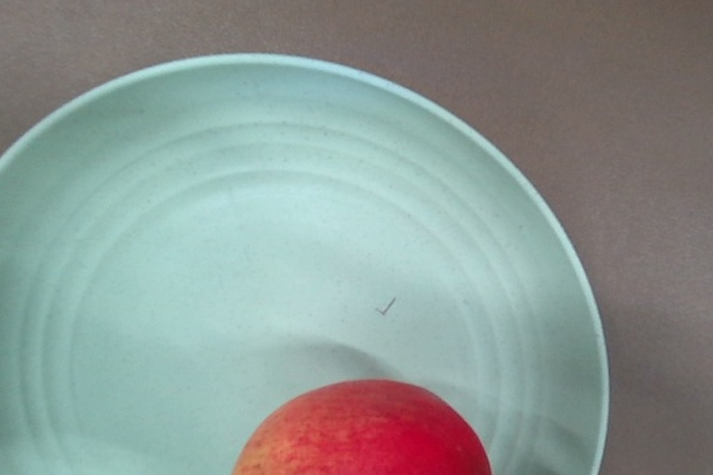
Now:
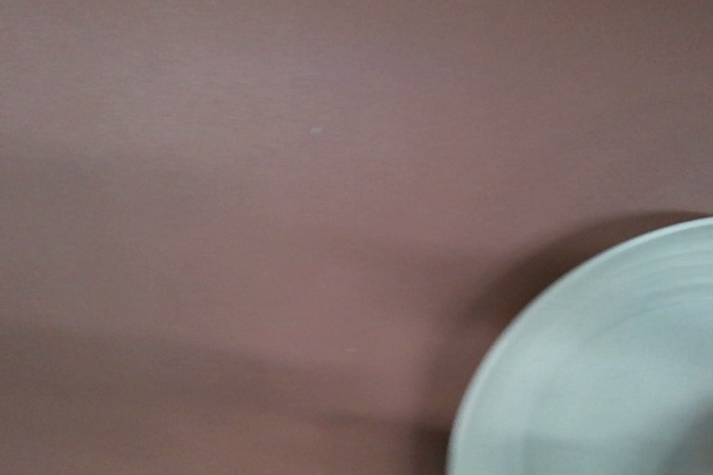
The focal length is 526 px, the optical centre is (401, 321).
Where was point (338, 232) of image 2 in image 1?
out of view
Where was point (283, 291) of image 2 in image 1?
out of view
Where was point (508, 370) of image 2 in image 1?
[30, 229]
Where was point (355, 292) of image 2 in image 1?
out of view
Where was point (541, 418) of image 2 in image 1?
[95, 311]
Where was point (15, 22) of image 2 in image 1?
out of view
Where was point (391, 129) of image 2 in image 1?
out of view
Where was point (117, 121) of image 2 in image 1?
out of view
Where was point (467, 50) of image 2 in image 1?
out of view
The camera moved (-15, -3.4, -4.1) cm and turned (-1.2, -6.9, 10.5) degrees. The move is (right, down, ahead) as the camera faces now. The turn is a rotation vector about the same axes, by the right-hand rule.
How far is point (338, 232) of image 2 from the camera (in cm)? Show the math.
In image 1: out of view, so can't triangulate
Depth ≈ 23.2 cm
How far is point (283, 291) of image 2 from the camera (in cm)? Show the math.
In image 1: out of view, so can't triangulate
Depth ≈ 24.0 cm
